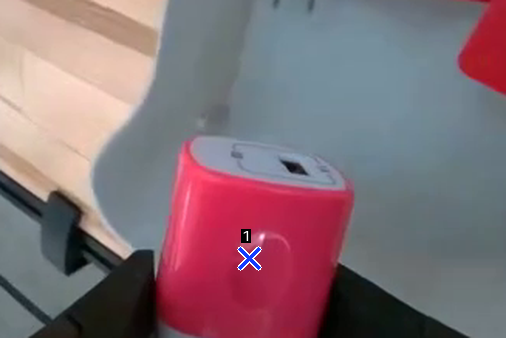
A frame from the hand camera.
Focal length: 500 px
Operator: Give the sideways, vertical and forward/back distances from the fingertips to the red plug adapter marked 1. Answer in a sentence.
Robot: Using the gripper's own axes, the move from the fingertips to the red plug adapter marked 1 is 0.000 m to the right, 0.017 m up and 0.025 m back.
